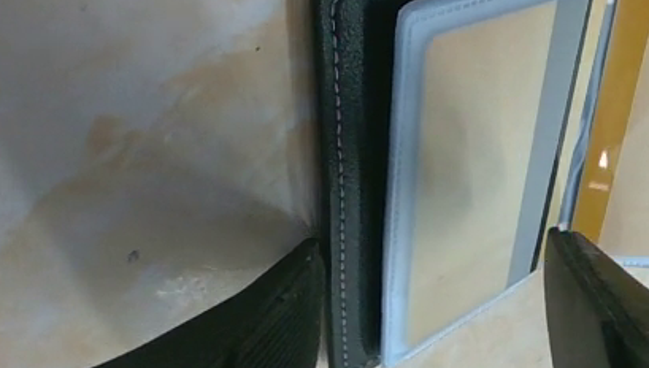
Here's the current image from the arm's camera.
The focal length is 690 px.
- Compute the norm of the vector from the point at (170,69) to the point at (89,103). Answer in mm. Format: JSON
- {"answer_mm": 13}
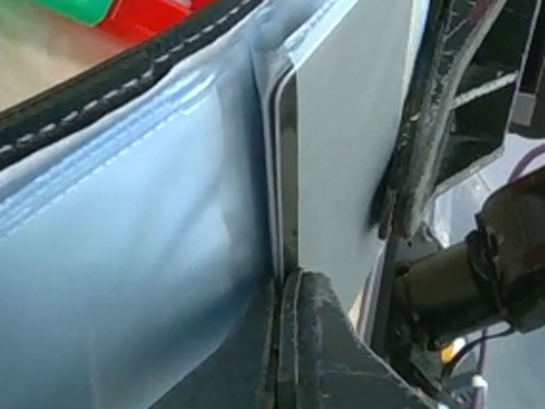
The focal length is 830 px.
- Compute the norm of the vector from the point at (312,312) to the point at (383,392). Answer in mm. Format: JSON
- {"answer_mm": 32}
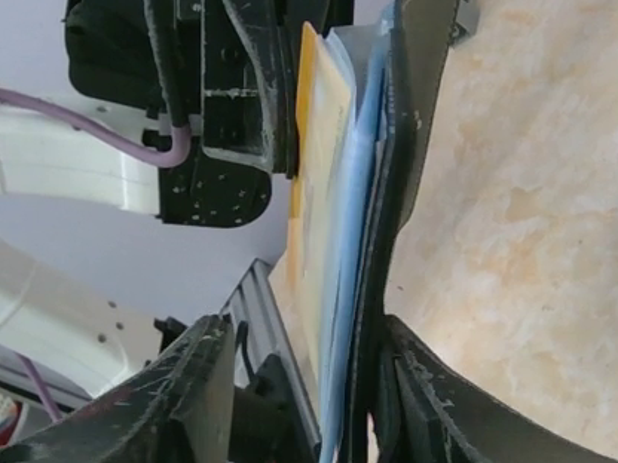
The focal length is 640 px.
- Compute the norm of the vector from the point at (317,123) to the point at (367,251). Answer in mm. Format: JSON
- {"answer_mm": 53}
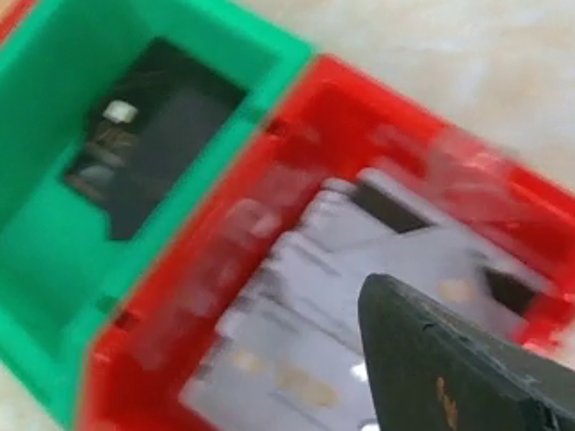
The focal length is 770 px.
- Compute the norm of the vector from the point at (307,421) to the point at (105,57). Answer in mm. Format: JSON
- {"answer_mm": 191}
